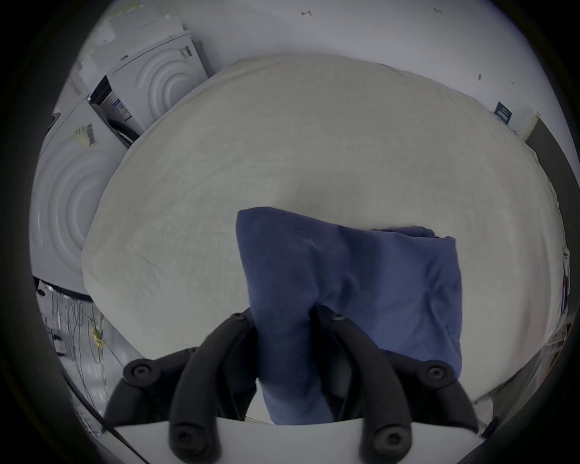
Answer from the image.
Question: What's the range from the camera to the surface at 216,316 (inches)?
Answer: Around 6.7in

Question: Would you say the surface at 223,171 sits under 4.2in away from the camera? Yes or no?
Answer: No

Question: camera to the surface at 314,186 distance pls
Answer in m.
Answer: Around 0.219m

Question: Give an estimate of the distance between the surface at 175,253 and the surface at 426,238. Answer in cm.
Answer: Around 32.3cm

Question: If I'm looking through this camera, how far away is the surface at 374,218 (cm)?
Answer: Around 19.4cm

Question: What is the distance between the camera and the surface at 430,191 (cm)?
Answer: Around 19.7cm

